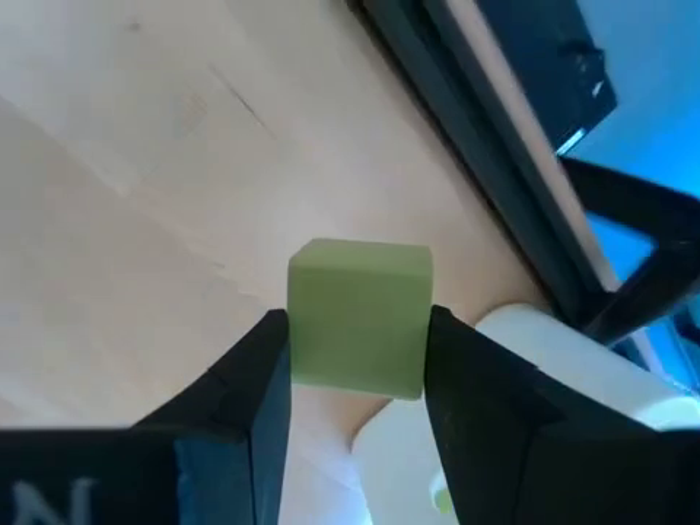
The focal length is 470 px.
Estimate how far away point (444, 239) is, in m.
0.200
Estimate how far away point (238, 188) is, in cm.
16.9
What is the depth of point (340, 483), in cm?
24.6
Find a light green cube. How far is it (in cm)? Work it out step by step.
Pixel: (360, 334)
Endpoints: (288, 313), (427, 323)
Span in the image = √((427 − 288)² + (323 − 313)²) = 139 px
True span ≈ 2.9 cm
Depth = focal length × true span / span in the image = 470 × 2.9 / 139 = 9.8 cm
